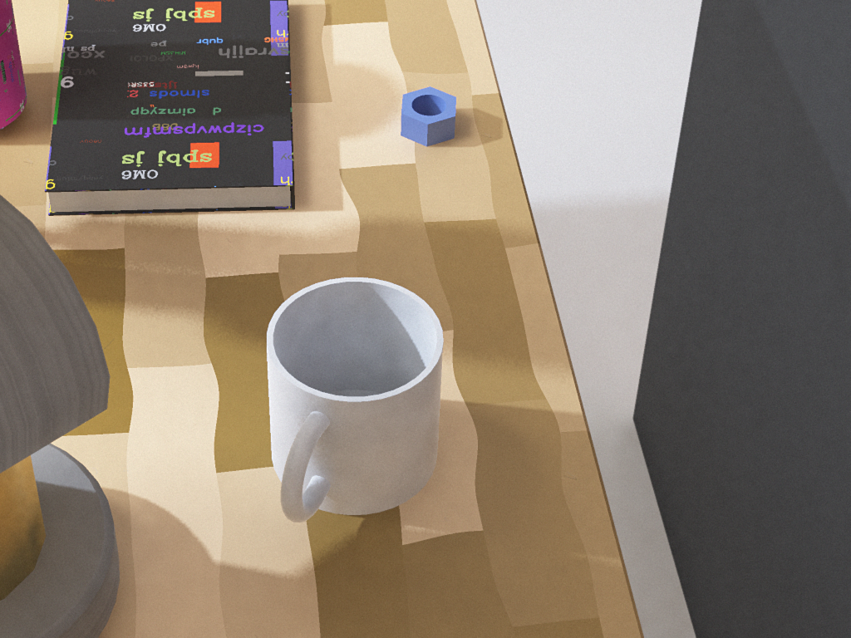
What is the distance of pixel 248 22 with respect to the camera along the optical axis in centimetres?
109.9

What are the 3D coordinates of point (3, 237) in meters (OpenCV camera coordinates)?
(-0.163, -0.032, 0.682)

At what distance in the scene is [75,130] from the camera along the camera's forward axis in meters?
1.016

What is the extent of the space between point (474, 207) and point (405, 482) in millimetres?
224

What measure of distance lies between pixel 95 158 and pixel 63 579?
0.312 m

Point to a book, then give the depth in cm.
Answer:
[173,108], 103.3 cm

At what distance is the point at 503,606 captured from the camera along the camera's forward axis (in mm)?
804

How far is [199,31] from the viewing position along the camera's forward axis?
1089mm

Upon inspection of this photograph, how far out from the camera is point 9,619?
74.9 centimetres

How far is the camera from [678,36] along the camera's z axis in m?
2.543

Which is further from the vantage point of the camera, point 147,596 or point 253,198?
point 253,198

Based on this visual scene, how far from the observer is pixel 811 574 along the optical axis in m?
1.409

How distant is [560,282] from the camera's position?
2.160 meters

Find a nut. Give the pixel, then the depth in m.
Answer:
(428, 116), 1.037 m

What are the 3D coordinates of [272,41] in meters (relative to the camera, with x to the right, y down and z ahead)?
(-0.094, -0.171, 1.084)

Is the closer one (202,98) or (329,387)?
(329,387)

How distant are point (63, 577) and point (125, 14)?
45.3 cm

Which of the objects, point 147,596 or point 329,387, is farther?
point 329,387
